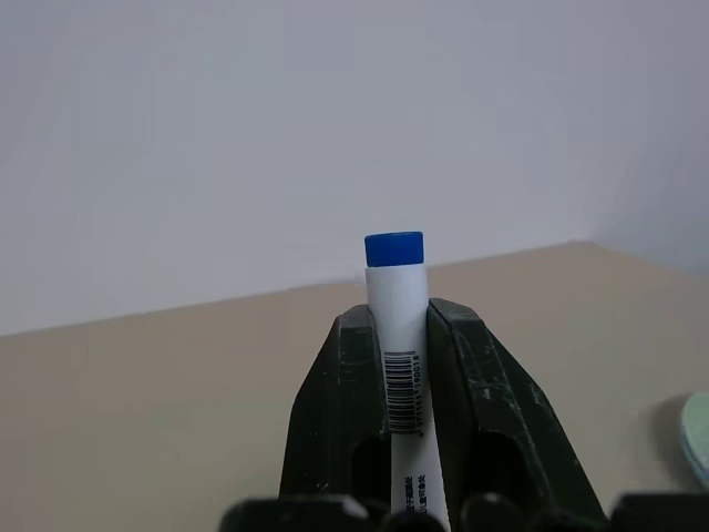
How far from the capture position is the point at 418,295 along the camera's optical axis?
92mm

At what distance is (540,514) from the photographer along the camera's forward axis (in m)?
0.055

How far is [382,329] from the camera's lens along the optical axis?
0.301 feet

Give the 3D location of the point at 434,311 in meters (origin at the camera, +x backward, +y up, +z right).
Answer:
(-0.089, -0.009, 0.016)

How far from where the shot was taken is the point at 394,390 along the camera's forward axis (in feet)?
0.297

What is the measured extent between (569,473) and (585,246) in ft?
2.621

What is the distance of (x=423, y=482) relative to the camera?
91 mm

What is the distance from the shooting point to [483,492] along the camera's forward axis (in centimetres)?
6.4

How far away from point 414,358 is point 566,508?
40 millimetres

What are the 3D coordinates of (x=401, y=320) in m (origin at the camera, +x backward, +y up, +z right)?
(-0.091, -0.011, 0.010)

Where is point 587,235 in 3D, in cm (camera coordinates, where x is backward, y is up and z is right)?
(-88.5, 6.7, 47.6)

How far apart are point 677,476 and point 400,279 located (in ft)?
1.175

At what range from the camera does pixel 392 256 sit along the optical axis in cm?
9.2

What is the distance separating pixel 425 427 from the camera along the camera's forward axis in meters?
0.090

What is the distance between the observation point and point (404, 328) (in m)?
0.091
